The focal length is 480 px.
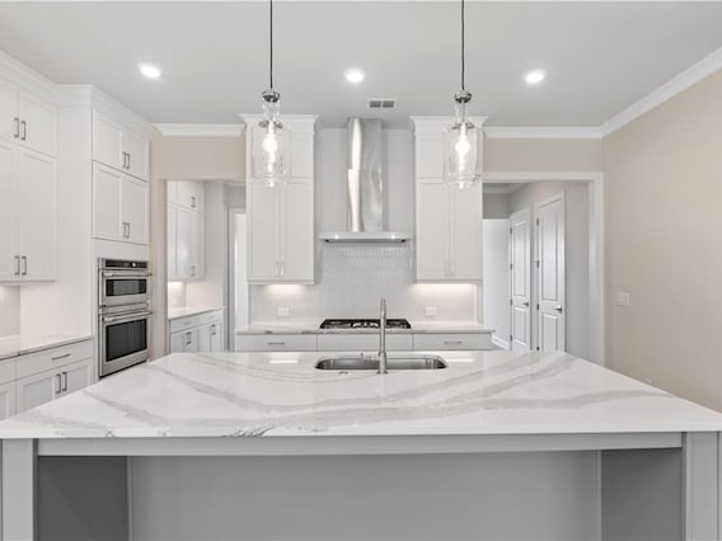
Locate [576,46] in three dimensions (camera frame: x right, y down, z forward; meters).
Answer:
(1.35, -1.40, 2.94)

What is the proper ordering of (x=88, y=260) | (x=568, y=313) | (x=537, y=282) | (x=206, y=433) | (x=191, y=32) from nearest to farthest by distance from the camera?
1. (x=206, y=433)
2. (x=191, y=32)
3. (x=88, y=260)
4. (x=568, y=313)
5. (x=537, y=282)

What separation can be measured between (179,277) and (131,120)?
196cm

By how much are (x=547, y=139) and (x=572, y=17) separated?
2079 millimetres

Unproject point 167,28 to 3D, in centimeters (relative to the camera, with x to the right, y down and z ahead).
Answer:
(-112, -140, 281)

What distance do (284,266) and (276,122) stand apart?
2.30m

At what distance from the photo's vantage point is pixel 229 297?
6.63 metres

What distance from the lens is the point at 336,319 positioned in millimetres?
4592

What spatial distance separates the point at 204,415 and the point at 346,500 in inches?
26.3

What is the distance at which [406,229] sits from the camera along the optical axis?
15.2ft

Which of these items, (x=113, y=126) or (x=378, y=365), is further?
(x=113, y=126)

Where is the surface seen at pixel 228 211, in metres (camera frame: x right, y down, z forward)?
(-1.81, -0.81, 6.57)

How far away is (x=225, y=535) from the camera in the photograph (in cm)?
177

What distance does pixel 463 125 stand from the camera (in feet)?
7.06

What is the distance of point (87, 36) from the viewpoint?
9.58ft

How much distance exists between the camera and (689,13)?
255 cm

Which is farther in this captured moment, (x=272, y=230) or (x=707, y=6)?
(x=272, y=230)

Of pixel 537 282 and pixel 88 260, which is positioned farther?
pixel 537 282

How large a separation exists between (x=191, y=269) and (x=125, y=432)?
4.81 meters

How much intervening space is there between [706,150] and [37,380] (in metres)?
4.60

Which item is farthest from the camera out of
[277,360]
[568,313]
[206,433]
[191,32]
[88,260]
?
[568,313]

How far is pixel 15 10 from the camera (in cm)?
264

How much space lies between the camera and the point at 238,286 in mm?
7338
